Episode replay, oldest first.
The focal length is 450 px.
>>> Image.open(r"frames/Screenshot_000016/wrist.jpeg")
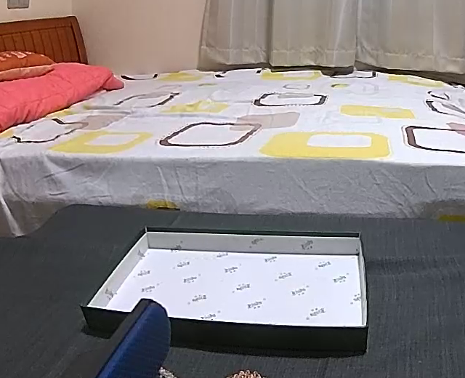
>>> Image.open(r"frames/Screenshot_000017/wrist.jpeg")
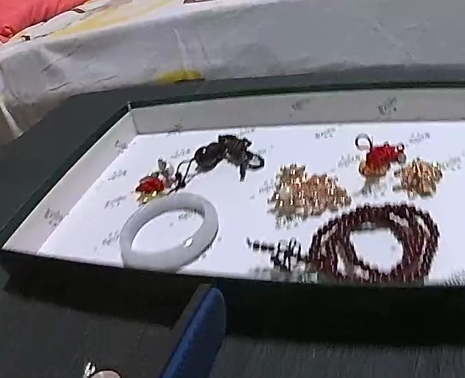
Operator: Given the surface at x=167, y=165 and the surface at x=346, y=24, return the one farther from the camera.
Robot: The surface at x=346, y=24.
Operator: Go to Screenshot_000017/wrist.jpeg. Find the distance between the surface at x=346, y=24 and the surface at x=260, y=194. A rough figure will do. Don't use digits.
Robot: Thirty-two centimetres.
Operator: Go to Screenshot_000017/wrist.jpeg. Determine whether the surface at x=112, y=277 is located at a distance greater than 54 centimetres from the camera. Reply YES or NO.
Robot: NO.
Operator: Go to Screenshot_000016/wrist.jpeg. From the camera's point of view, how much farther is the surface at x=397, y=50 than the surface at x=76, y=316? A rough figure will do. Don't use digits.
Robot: One hundred thirty-eight centimetres.
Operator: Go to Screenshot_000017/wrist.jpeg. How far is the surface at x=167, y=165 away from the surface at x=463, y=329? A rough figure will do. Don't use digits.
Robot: Twenty-seven centimetres.
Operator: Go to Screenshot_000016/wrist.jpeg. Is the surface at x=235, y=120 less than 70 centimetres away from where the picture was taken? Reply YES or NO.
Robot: NO.
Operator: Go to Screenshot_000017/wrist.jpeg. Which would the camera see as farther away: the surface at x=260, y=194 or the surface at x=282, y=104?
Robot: The surface at x=282, y=104.
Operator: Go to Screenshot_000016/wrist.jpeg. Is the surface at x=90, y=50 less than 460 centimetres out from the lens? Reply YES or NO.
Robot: YES.
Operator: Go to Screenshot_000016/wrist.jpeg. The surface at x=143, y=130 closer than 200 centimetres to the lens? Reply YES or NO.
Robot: YES.
